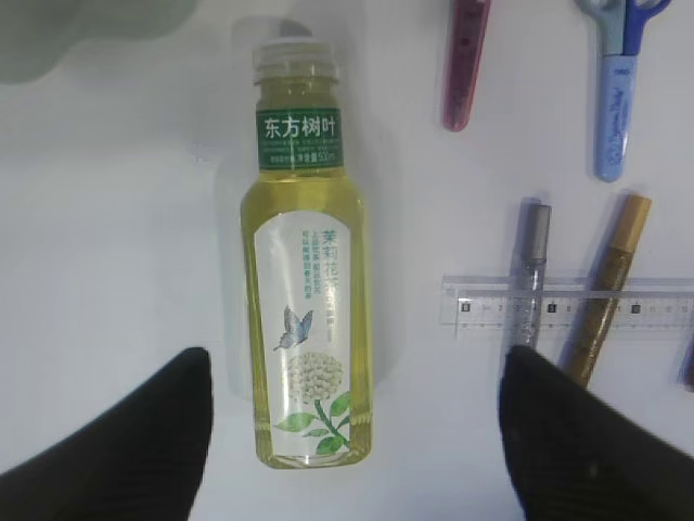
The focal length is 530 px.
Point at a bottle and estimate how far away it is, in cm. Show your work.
Location: (301, 212)
Endpoints: (294, 39), (315, 467)
Size in pixels = √((315 - 294)² + (467 - 39)²) = 429 px
Physical size ≈ 20.0 cm
Distance = focal length × physical size / size in pixels = 530 × 20.0 / 429 = 24.7 cm
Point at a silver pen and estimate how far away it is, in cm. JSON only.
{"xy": [526, 306], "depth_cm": 30.9}
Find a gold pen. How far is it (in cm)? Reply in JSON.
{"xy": [613, 270], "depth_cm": 30.9}
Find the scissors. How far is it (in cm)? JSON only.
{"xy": [622, 18], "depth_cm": 28.8}
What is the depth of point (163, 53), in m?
0.275
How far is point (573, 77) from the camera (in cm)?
29.6
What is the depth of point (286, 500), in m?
0.330
